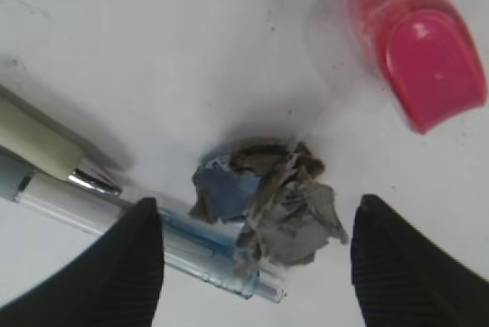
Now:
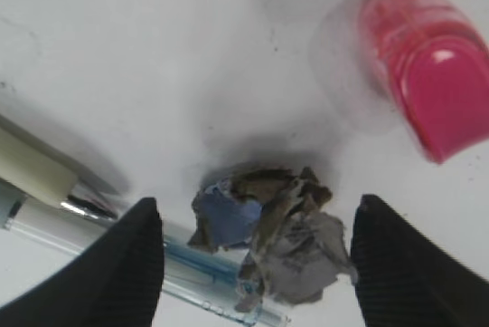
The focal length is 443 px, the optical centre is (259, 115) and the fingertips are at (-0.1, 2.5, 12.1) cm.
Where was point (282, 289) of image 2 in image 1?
[277, 252]
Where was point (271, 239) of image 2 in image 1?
[267, 205]
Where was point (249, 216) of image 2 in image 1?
[246, 190]
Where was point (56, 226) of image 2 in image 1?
[64, 199]
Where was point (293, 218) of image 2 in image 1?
[287, 187]
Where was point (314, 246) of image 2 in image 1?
[306, 212]
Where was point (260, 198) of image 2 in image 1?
[256, 170]
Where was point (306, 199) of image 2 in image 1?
[300, 170]
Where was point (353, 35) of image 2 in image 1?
[344, 14]
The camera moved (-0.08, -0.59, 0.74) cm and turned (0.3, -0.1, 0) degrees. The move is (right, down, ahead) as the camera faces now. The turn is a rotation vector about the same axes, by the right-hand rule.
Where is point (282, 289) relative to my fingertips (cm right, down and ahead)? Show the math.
Same point in image 1: (277, 252)
Lens distortion: small
Without the rotation = (277, 252) rotated by (-0.3, 0.1, 0) degrees = (278, 255)
Shift in y = 255 − 289 = -34 px
Pixels from centre = 255 − 115 = 140 px
Depth = (focal length × move down − pixels from centre × move ahead) / shift = (443 × (-0.59) − 140 × 0.74) / (-34) = (-261.37 − 103.6) / (-34) = -364.97 / (-34) = 10.7 cm
Right of the camera = (x − centre x) × depth / focal length = (282 − 259) × 10.7 / 443 = 0.6 cm
Down from the camera = (y − centre y) × depth / focal length = (289 − 115) × 10.7 / 443 = 4.2 cm
From the fingertips = (right, down, depth) − fingertips = (0.6, 4.2, 10.7) − (-0.1, 2.5, 12.1) = (0.7, 1.7, -1.4) cm
Between the fingers? yes
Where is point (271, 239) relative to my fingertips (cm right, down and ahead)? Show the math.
Same point in image 1: (267, 205)
Lens distortion: small
Without the rotation = (267, 205) rotated by (-0.3, 0.1, 0) degrees = (268, 207)
Shift in y = 207 − 239 = -32 px
Pixels from centre = 207 − 115 = 92 px
Depth = (focal length × move down − pixels from centre × move ahead) / shift = (443 × (-0.59) − 92 × 0.74) / (-32) = (-261.37 − 68.08) / (-32) = -329.45 / (-32) = 10.3 cm
Right of the camera = (x − centre x) × depth / focal length = (271 − 259) × 10.3 / 443 = 0.3 cm
Down from the camera = (y − centre y) × depth / focal length = (239 − 115) × 10.3 / 443 = 2.9 cm
From the fingertips = (right, down, depth) − fingertips = (0.3, 2.9, 10.3) − (-0.1, 2.5, 12.1) = (0.4, 0.4, -1.8) cm
Between the fingers? yes
